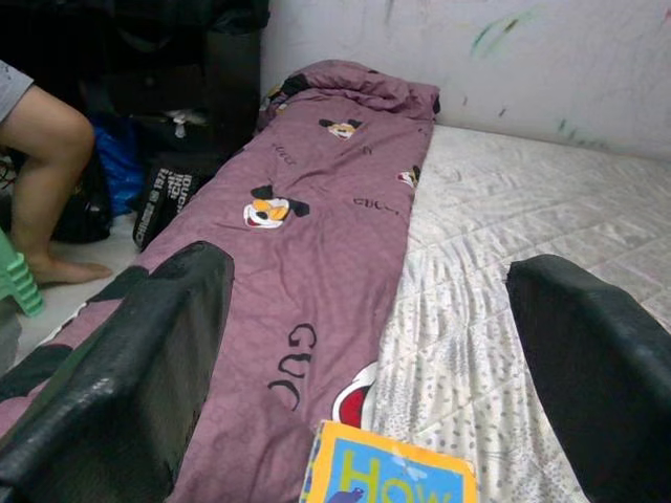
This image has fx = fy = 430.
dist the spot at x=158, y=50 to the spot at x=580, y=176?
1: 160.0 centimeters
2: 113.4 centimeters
2
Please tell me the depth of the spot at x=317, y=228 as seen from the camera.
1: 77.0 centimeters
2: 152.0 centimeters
1
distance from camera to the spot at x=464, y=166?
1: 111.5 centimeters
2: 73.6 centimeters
1
